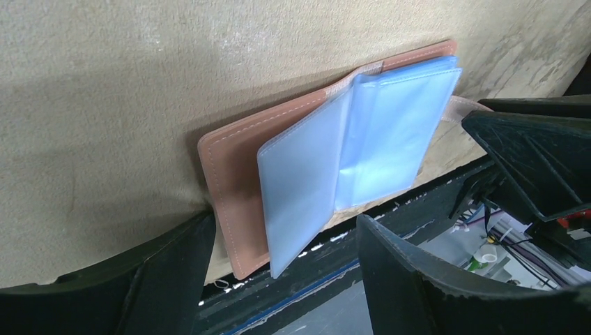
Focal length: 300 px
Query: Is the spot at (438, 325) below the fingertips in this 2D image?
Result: Yes.
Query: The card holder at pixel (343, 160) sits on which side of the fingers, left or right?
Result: Should be right.
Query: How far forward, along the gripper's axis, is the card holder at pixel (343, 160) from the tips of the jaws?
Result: Estimated 3.8 cm.
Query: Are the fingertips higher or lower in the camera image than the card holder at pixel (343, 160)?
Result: In the camera image, the fingertips appear lower than the card holder at pixel (343, 160).
